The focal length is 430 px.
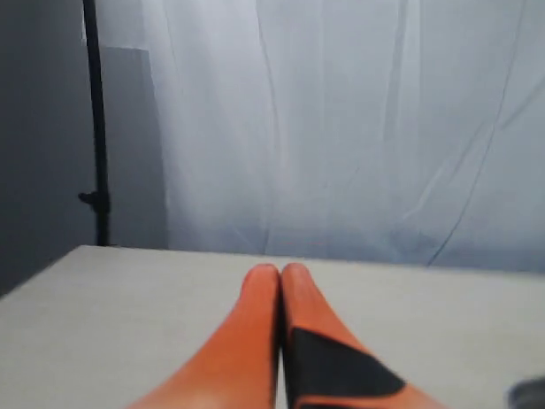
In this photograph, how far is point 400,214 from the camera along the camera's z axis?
760 millimetres

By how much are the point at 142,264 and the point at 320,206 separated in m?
0.313

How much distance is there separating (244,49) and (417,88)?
0.925ft

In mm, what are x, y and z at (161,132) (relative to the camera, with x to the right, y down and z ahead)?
(-195, -127, 763)

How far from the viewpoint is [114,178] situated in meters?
0.807

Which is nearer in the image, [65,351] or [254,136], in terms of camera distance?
[65,351]

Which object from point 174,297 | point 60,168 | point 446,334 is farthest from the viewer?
point 60,168

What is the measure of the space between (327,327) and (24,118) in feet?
3.323

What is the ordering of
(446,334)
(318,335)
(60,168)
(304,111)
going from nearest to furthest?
(318,335)
(446,334)
(304,111)
(60,168)

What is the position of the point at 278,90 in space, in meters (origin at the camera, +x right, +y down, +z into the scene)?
(0.010, -0.188, 0.712)

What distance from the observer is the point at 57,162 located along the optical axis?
94.9 centimetres

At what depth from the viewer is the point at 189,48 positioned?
70.6cm

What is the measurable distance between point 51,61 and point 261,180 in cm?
43.4

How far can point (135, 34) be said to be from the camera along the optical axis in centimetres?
71.1

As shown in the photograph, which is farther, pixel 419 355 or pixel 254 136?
pixel 254 136

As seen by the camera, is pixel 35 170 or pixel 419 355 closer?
pixel 419 355

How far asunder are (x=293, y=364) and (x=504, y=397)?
1.536 feet

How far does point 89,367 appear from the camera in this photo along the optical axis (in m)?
0.467

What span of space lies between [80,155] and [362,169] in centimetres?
59.7

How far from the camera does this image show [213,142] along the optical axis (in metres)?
0.758

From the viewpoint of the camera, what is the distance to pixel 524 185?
71.4 cm

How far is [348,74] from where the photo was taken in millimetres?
688

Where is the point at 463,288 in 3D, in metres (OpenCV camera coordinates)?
(0.282, 0.123, 0.655)
